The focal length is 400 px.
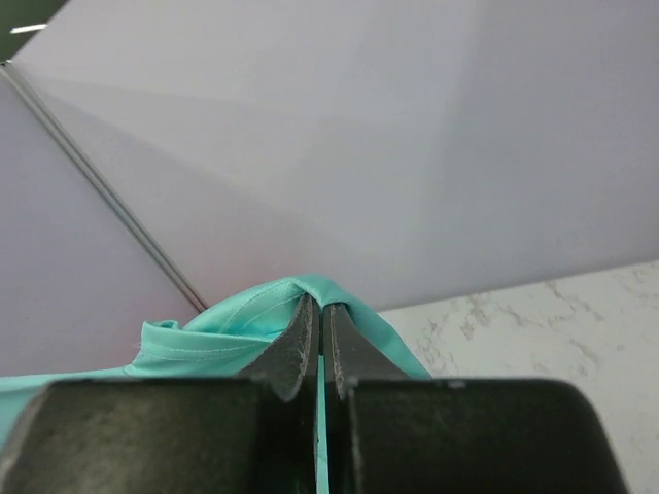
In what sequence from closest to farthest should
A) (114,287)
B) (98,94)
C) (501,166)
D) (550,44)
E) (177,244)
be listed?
(550,44) → (501,166) → (98,94) → (114,287) → (177,244)

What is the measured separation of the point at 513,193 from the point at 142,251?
955 mm

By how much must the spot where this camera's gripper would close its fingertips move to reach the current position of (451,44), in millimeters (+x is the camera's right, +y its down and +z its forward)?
(205, -354, 505)

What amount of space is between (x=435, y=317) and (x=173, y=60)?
78.4cm

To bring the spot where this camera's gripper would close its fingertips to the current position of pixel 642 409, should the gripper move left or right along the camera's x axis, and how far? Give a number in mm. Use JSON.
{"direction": "right", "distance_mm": 455}

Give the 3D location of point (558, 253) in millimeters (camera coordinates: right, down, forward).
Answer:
(474, 12, 820)

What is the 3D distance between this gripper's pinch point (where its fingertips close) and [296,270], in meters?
0.914

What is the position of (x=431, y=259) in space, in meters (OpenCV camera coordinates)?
(0.237, 0.027, 0.916)

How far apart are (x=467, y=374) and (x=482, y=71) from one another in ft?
1.790

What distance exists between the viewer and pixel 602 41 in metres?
0.597

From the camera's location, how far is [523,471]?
0.029 meters

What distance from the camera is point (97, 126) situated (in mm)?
946

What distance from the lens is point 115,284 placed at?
1039 millimetres

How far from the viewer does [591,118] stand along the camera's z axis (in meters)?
0.661

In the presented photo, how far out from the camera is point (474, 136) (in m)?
0.732

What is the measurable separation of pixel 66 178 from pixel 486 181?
38.59 inches

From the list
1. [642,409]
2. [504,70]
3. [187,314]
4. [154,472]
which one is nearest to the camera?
[154,472]

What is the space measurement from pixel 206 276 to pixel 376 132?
672mm

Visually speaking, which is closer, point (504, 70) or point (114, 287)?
point (504, 70)

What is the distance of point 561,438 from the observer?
0.031m

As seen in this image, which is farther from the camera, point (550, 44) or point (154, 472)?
point (550, 44)

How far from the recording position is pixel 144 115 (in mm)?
895

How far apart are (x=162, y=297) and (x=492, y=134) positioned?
94.9 cm

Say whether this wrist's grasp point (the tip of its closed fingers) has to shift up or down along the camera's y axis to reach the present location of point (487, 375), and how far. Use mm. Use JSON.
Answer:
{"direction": "down", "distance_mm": 216}

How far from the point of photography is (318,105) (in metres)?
0.776

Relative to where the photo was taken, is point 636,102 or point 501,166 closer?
point 636,102

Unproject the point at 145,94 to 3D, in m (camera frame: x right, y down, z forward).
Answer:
(-0.392, -0.332, 0.860)
